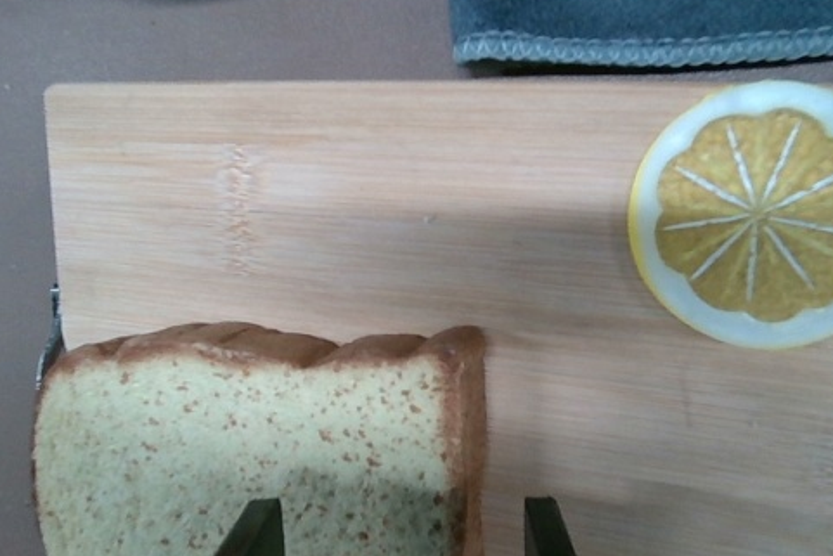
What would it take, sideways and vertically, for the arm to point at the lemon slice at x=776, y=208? Move 0.082 m right and 0.077 m up.
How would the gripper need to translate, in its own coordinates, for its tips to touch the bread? 0.068 m left, 0.015 m up and 0.028 m forward in the hand's frame.
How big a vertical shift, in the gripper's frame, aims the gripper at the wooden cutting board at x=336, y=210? Just 0.076 m up.
